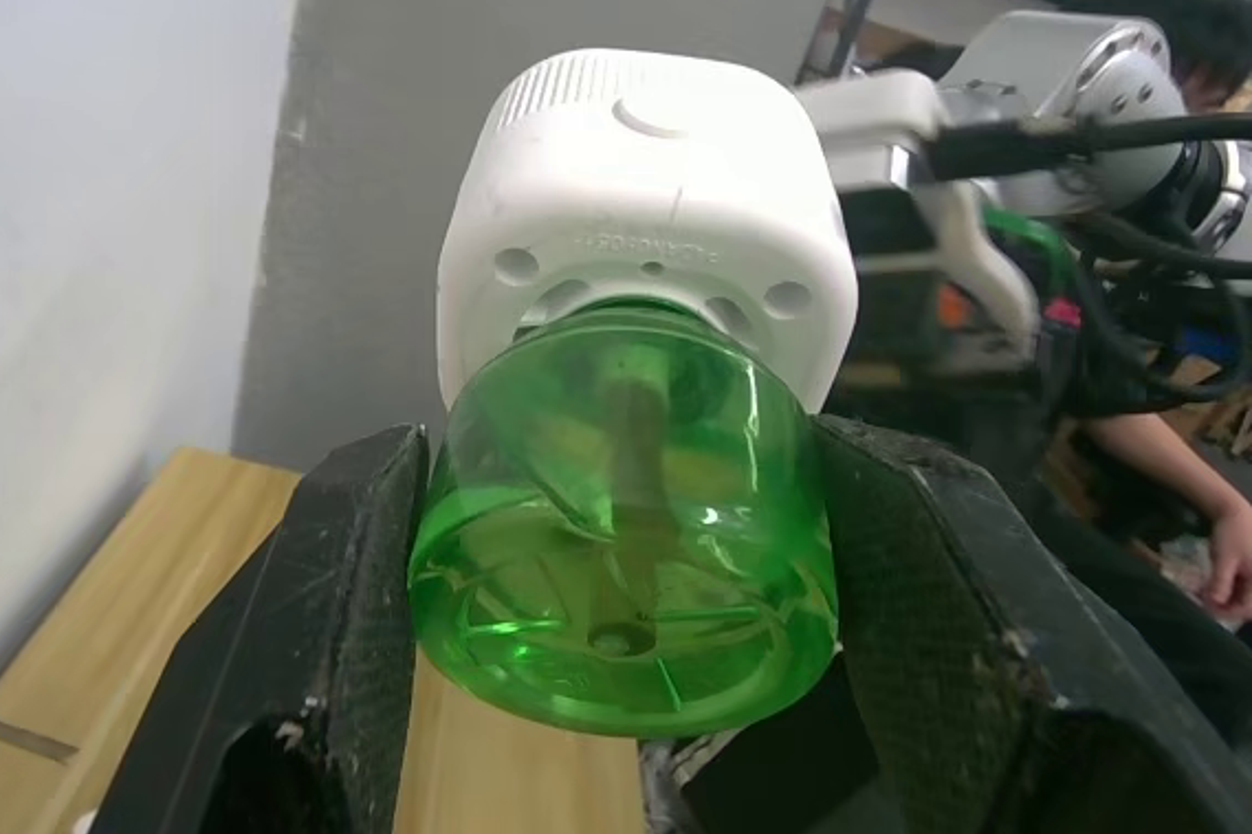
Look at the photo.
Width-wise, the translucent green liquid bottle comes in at 1.6 in.
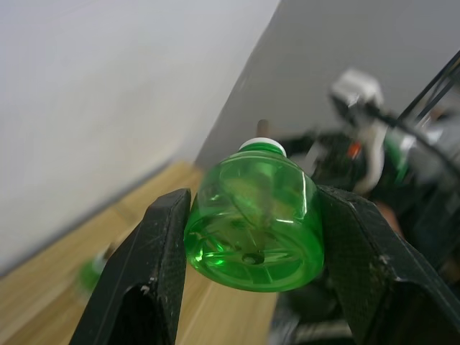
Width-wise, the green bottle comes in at 1.5 in.
